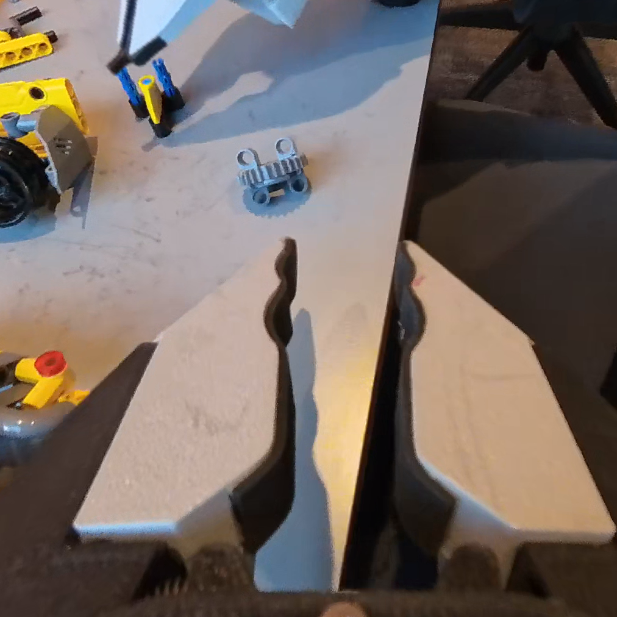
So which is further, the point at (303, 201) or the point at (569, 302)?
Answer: Looks like the point at (569, 302).
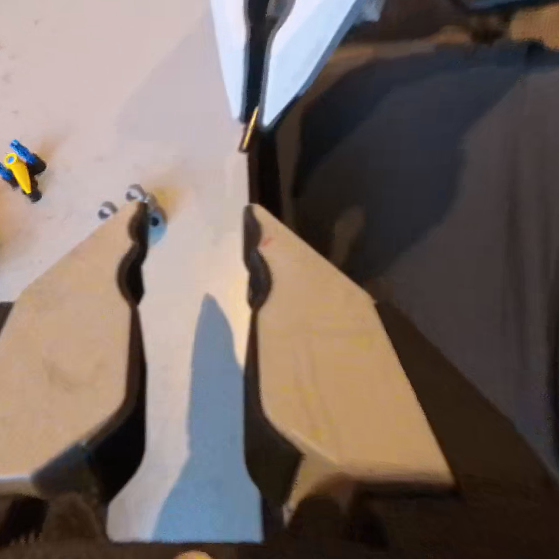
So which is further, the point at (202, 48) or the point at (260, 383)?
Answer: Looks like the point at (202, 48).
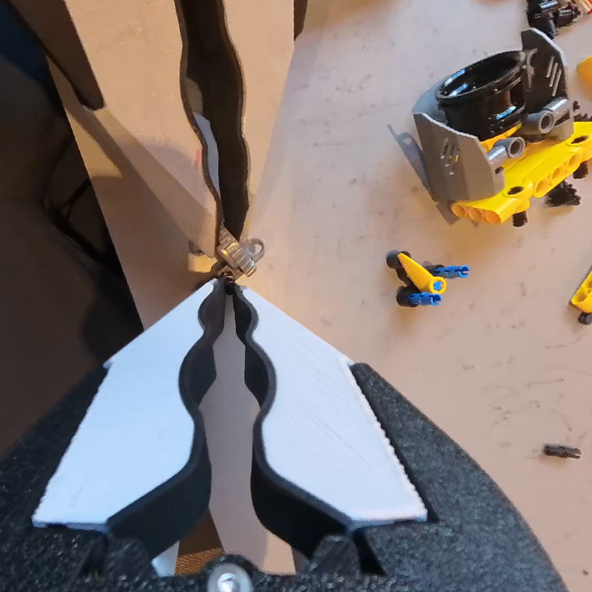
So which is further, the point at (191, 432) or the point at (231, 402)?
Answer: Looks like the point at (231, 402).
